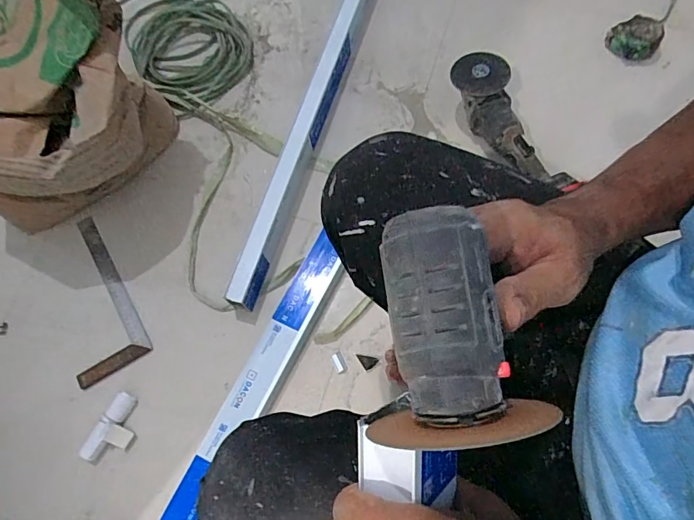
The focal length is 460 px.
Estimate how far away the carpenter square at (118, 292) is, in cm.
81.6
